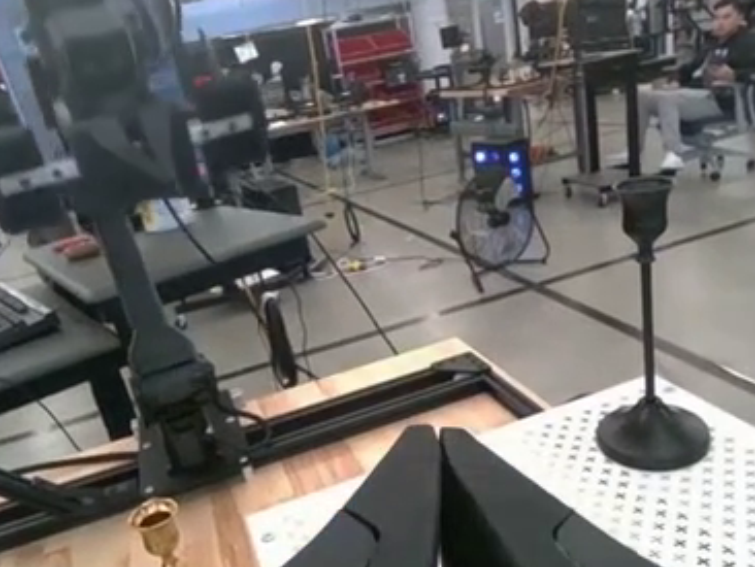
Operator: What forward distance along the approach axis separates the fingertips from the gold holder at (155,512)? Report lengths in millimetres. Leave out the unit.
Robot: 292
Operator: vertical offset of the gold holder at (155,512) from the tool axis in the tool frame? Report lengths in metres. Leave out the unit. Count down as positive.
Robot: 0.215
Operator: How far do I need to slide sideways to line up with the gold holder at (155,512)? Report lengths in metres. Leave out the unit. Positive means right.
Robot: -0.161
